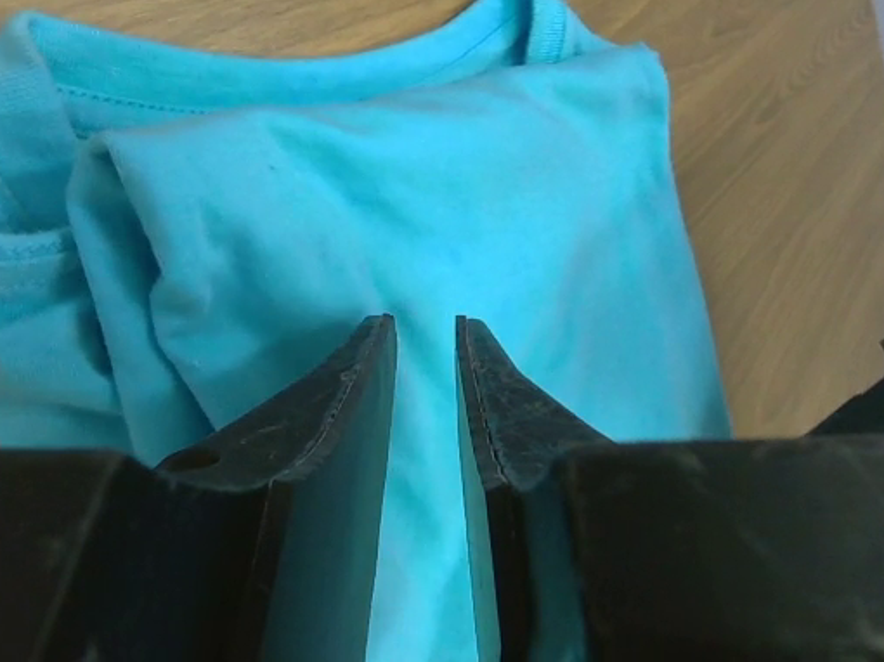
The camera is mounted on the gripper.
How far does the arm still need to advance before the fingertips are even with the turquoise t-shirt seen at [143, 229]? A rough figure will do.
-> 6 mm.
What left-right shift would put the TCP in line with the turquoise t-shirt?
(A) 54 mm to the left (B) 54 mm to the right
-> A
